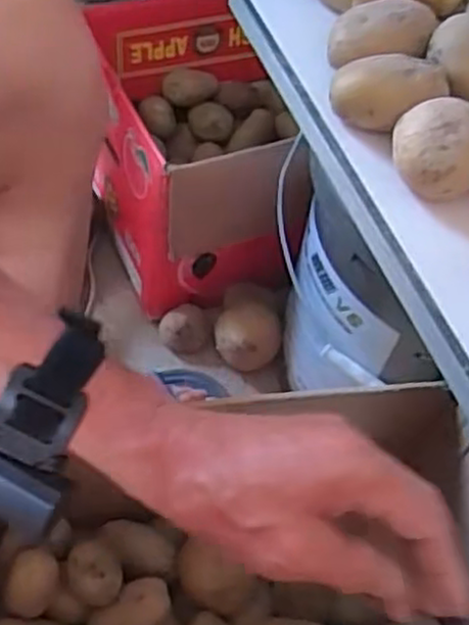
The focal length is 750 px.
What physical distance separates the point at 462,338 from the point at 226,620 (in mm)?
327

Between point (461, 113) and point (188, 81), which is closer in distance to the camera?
point (461, 113)

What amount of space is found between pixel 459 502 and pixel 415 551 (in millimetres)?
273

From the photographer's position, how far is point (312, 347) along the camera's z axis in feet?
2.32

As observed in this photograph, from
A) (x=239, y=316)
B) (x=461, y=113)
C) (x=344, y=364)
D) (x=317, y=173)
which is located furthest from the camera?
(x=239, y=316)

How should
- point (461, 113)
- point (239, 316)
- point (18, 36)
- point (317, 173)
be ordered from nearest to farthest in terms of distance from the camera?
point (18, 36) → point (461, 113) → point (317, 173) → point (239, 316)

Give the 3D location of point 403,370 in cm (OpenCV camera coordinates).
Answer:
(13.3, 4.4, 61.3)

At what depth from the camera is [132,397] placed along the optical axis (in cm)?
33.4

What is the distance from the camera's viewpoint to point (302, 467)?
32.9cm

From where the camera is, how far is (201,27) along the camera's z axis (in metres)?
0.85

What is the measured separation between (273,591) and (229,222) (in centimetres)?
32.5

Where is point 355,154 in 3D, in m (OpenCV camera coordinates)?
(0.077, -0.103, 0.489)

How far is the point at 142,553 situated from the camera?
64.2 cm

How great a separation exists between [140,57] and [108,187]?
15.6 cm

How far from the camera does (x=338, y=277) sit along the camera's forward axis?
2.064 feet

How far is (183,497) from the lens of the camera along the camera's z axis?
0.33 meters

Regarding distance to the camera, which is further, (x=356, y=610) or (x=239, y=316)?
(x=239, y=316)

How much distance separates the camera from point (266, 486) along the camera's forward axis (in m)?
0.33

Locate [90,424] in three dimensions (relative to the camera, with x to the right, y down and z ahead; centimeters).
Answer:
(-6.4, 4.9, 32.9)

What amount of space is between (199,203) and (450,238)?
291mm

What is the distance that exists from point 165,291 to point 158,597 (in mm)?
337

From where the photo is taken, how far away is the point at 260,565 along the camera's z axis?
1.068 feet

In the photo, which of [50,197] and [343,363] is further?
[343,363]
